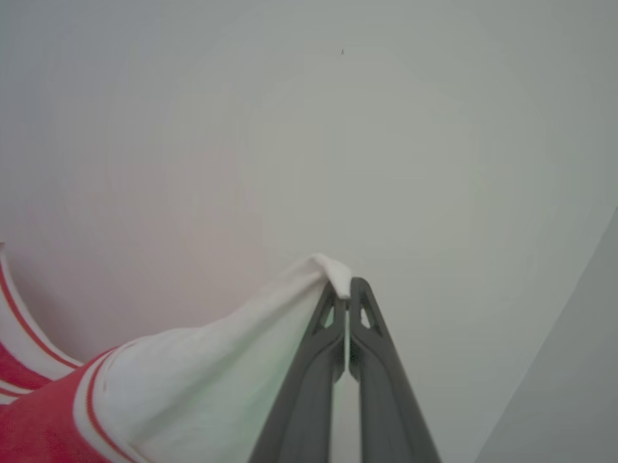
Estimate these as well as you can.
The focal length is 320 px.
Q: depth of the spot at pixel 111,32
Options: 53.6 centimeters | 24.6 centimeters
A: 24.6 centimeters
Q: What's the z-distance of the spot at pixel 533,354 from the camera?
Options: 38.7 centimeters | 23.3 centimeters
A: 23.3 centimeters
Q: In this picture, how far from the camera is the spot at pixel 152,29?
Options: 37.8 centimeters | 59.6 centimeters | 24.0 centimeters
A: 24.0 centimeters
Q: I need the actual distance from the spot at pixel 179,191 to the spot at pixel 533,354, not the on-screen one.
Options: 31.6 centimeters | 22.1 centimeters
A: 31.6 centimeters
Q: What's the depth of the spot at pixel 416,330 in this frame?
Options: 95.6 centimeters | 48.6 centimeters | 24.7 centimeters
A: 24.7 centimeters
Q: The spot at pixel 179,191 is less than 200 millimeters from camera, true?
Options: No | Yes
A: No
